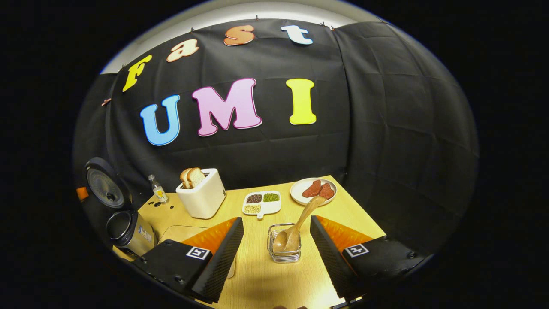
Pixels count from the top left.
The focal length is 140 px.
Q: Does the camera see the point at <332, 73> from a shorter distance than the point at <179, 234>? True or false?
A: False.
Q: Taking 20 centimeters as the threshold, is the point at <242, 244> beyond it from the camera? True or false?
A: True.
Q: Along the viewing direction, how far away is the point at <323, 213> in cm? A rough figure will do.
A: 45
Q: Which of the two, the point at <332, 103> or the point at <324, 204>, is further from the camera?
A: point at <332, 103>
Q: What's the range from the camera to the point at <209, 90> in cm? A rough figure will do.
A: 60
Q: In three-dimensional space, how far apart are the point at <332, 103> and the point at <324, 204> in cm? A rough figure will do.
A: 70
